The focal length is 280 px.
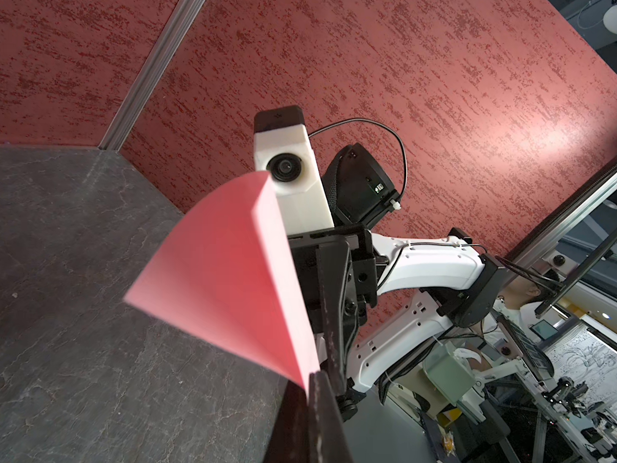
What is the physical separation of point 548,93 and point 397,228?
451mm

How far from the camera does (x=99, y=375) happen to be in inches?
14.90

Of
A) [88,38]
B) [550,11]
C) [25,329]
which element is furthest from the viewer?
[550,11]

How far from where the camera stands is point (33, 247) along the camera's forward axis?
43.7cm

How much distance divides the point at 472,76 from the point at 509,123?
141mm

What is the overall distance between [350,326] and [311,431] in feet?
0.297

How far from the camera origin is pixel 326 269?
182mm

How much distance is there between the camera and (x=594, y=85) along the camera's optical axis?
0.642 m

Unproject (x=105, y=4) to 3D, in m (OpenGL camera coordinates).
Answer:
(-0.395, 0.415, -0.541)

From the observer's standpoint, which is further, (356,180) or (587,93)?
(587,93)

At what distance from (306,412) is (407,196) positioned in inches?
28.91

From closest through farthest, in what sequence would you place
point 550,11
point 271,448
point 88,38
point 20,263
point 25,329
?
point 271,448 → point 25,329 → point 20,263 → point 88,38 → point 550,11

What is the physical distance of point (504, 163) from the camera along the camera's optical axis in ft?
2.314

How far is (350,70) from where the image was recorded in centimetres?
69.6

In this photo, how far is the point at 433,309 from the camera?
45.5 centimetres

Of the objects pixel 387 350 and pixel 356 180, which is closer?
pixel 356 180

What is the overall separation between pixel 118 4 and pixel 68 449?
709mm

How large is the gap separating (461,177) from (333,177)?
1.920ft

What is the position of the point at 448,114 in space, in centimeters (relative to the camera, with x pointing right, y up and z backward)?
(34.4, 27.1, -69.4)

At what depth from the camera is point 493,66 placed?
0.659 meters

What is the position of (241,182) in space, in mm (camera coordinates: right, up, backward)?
(-18, 13, -78)

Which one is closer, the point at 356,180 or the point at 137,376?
the point at 356,180

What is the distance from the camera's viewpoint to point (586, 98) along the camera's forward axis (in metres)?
0.650
